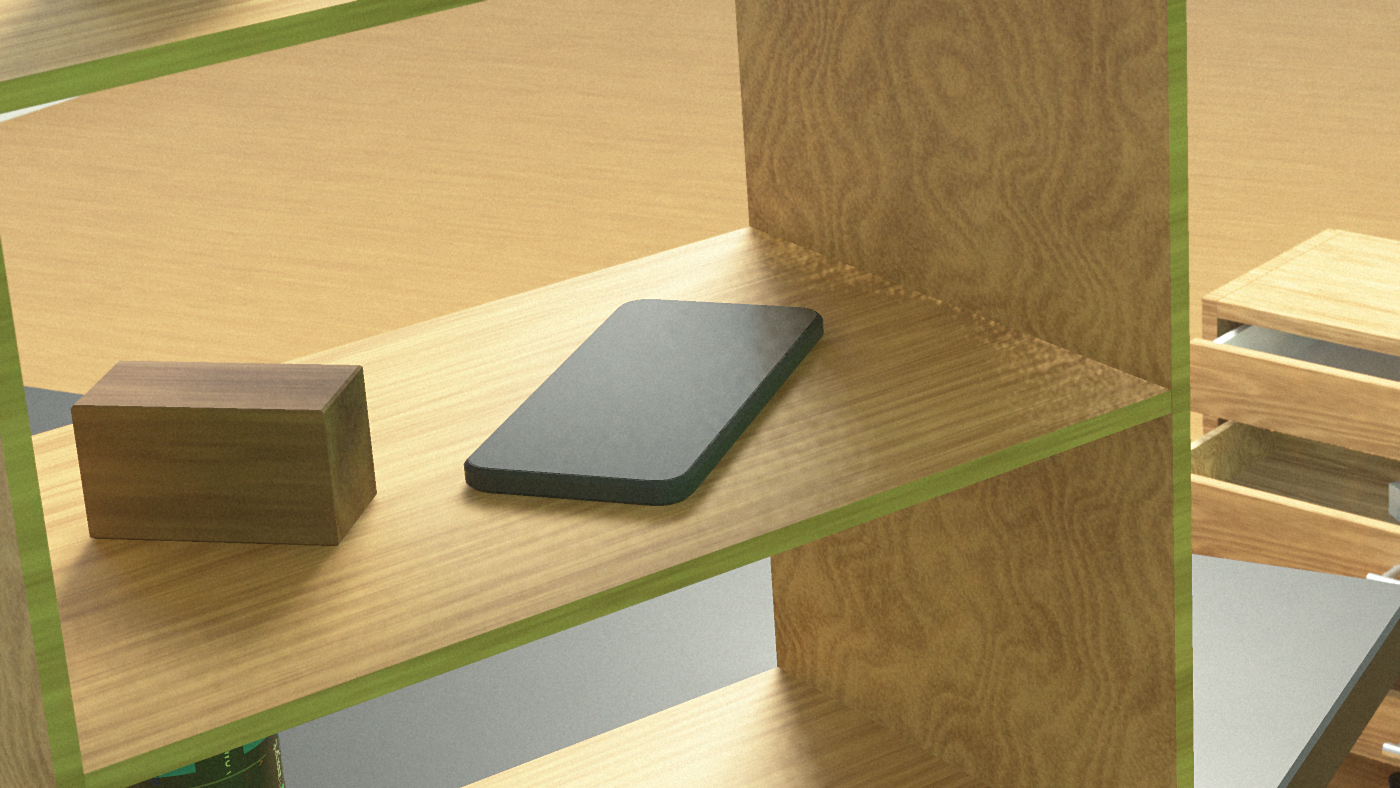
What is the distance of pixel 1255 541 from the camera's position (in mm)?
2633

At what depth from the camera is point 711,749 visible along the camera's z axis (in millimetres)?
1196

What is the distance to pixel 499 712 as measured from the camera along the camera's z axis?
1.252 m

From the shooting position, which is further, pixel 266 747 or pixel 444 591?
pixel 266 747

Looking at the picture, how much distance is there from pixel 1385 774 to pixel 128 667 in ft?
6.847

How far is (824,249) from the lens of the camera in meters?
1.152

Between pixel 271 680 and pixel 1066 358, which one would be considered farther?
pixel 1066 358

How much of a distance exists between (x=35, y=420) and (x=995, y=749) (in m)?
0.623

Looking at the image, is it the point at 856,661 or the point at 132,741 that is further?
the point at 856,661

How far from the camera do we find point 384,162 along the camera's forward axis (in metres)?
4.744

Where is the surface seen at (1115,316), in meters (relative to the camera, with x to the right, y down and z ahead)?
(0.133, -0.025, 1.025)

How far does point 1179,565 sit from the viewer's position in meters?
1.035

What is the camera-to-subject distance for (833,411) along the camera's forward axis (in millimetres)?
1014

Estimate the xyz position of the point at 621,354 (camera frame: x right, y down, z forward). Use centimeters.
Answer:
(-2.6, -1.3, 105.0)

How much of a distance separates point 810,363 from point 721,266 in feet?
0.347

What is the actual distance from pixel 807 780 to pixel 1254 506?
1.513m

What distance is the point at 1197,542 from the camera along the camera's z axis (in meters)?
2.674
